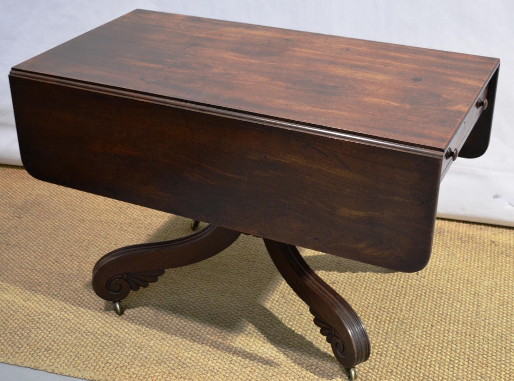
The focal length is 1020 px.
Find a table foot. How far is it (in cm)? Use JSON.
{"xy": [154, 261], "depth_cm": 264.5}
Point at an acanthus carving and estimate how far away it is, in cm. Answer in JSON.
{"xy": [131, 281], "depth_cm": 267.8}
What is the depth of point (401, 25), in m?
3.105
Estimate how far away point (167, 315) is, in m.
2.708
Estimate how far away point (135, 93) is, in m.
2.317
